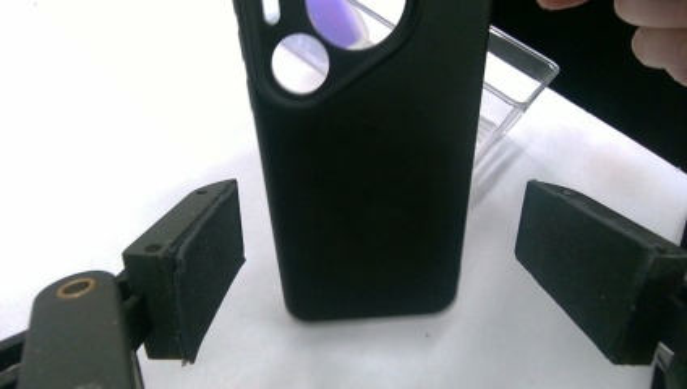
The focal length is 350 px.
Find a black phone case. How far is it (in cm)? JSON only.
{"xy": [363, 162], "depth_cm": 13.4}
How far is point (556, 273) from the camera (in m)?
0.079
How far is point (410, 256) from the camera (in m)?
0.159
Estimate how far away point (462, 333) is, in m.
0.193
